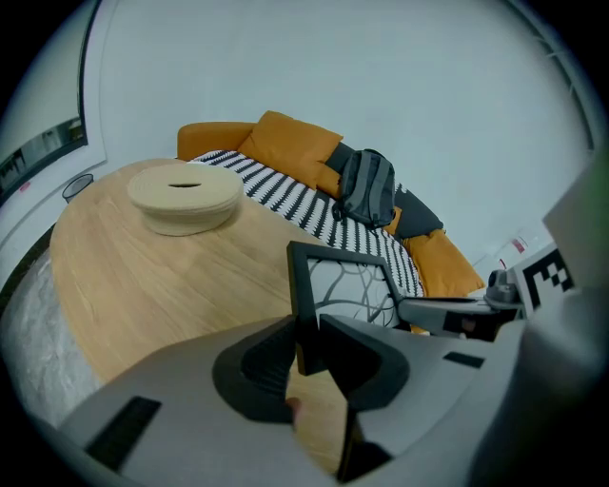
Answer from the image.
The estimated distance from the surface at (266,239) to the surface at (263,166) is 58.9 cm.
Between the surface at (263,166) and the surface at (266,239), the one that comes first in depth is the surface at (266,239).
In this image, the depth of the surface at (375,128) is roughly 69.8 cm.
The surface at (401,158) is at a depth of 74.6 cm.
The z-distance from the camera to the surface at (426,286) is 62.0 cm.
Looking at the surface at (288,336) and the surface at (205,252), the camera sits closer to the surface at (288,336).
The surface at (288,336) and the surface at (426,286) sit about 86.6 cm from each other.
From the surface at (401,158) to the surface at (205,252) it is 111.7 cm.
